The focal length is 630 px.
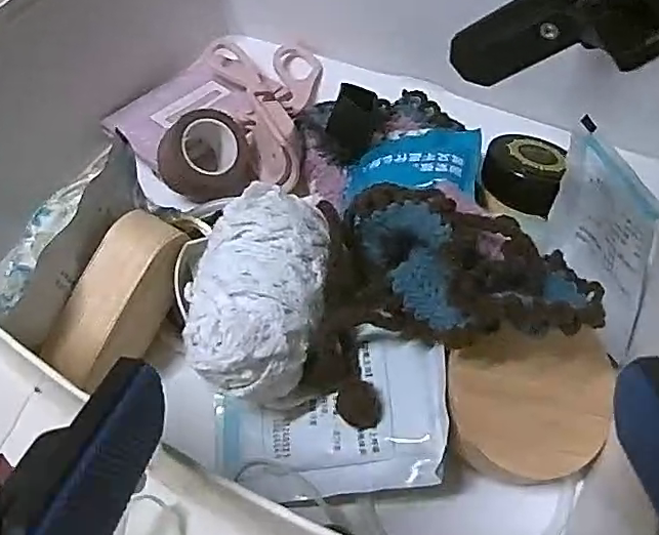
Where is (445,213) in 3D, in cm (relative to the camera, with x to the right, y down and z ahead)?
(3.7, -1.7, 20.0)

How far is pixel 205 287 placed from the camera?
21.3 centimetres

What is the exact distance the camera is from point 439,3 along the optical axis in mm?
308

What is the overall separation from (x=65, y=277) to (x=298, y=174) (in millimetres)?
125

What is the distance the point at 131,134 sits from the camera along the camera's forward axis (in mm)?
328

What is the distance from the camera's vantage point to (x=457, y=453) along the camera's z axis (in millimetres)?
225

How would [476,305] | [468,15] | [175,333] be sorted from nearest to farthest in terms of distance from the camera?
[476,305] < [175,333] < [468,15]

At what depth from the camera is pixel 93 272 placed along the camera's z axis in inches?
9.26

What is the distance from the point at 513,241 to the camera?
19.6cm

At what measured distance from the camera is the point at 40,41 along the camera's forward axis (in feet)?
0.90

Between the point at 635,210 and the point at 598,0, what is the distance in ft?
0.60

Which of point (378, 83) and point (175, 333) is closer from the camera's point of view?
point (175, 333)

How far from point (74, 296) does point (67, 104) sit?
0.422 ft

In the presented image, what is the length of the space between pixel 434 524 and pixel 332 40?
0.28 metres

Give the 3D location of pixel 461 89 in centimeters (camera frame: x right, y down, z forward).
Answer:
(7.5, -10.1, 34.4)

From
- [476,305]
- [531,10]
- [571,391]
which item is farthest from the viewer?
[571,391]

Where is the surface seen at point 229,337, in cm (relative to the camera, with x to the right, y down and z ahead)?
(-3.2, 2.2, 19.8)

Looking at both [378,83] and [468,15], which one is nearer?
[468,15]

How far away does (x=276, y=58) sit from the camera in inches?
14.60

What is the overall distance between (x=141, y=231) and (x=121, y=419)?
0.510 feet

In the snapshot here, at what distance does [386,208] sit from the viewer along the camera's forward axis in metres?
0.21

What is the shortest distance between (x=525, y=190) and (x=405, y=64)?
12.3cm
